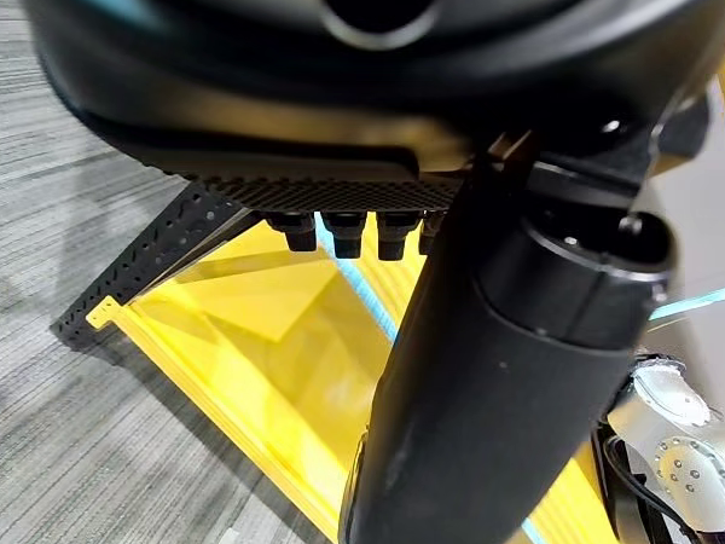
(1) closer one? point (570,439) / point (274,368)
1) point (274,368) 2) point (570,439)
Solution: 2
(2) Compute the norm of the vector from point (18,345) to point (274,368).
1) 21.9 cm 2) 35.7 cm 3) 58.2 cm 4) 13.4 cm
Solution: 2
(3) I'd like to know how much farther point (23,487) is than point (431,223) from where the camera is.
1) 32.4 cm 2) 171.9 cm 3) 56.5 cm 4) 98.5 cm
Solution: 1
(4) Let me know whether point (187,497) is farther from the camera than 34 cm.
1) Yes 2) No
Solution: 1
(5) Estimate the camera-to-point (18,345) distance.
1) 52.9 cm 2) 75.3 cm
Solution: 1
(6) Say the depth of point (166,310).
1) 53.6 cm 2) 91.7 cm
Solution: 1
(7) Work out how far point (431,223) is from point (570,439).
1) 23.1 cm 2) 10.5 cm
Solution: 2
